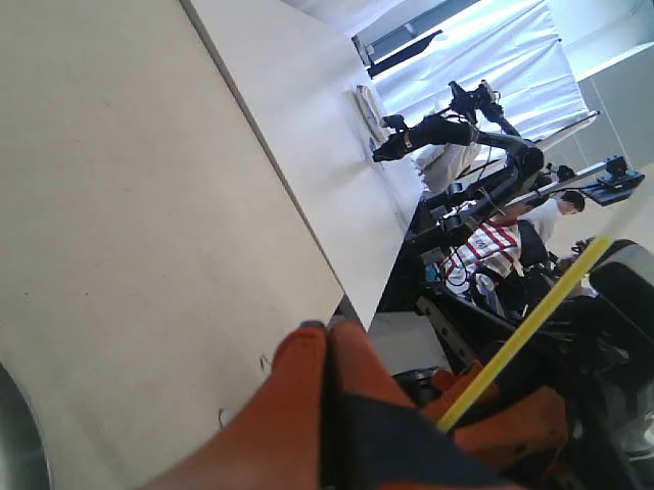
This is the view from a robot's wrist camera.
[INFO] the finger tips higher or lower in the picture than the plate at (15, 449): higher
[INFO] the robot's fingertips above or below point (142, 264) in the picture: below
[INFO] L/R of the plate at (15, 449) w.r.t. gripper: left
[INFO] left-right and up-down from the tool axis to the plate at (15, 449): left by 19.7 centimeters / down by 17.5 centimeters
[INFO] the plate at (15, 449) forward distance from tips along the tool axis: 14.9 centimeters
